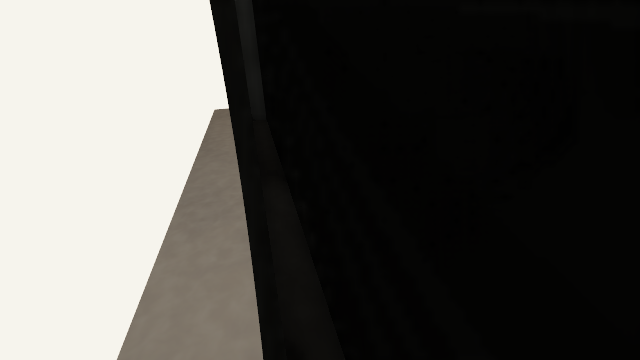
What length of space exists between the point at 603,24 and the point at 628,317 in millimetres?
85

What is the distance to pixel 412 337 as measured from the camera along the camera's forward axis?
0.217 m

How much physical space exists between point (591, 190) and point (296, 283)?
24.33 inches

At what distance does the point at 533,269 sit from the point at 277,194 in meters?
0.933

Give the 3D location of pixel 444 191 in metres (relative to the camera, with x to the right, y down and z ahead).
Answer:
(0.070, 0.006, 0.153)

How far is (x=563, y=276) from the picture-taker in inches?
3.79

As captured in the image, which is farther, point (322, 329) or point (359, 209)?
point (322, 329)

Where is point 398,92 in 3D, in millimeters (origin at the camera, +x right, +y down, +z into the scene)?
(53, -59, 185)

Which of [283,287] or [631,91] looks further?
[283,287]

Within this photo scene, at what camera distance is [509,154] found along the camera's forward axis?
110 mm

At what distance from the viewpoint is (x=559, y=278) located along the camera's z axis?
3.85 inches

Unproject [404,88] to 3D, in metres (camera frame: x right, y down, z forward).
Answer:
(0.055, -0.060, 0.177)

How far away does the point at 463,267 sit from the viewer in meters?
0.146

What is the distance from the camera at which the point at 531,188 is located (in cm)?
10.3

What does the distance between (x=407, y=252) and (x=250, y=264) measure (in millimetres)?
572

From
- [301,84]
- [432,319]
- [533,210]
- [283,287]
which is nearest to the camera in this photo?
[533,210]

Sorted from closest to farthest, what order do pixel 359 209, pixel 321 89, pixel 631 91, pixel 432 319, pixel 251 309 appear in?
1. pixel 631 91
2. pixel 432 319
3. pixel 359 209
4. pixel 321 89
5. pixel 251 309

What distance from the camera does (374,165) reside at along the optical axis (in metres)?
0.241

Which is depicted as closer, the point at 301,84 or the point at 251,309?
the point at 301,84

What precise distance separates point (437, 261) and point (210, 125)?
6.387 ft

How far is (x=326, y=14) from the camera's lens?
310 millimetres

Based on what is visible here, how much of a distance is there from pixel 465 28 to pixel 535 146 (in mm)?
62

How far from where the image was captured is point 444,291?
0.546 feet
